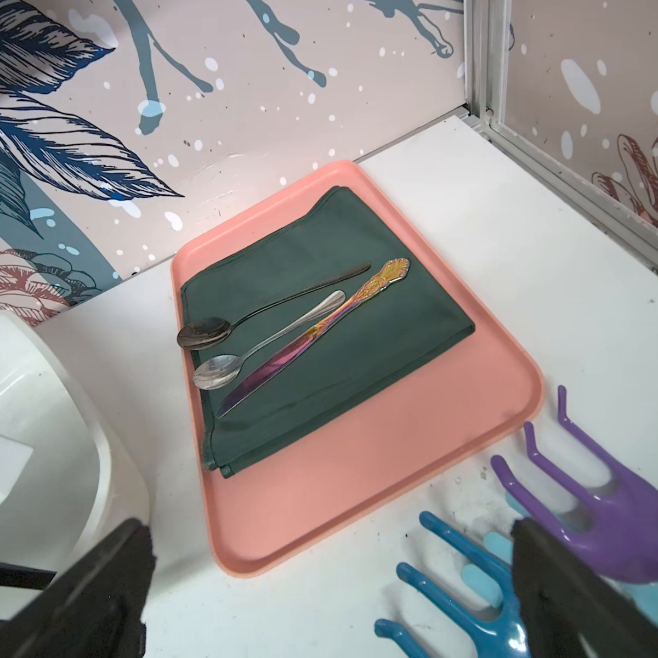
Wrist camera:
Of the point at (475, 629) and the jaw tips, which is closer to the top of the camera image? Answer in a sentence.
The jaw tips are nearer the top of the camera image than the point at (475, 629).
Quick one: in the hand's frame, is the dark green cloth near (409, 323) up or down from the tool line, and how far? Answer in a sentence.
In the tool frame, the vertical correction needed to align with the dark green cloth near (409, 323) is 0.055m down.
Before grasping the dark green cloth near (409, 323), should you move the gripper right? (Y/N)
Y
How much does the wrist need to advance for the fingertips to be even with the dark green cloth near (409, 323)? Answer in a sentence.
The fingertips would come level with the dark green cloth near (409, 323) after a forward move of 0.229m.
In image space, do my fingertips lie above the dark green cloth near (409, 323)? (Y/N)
N.
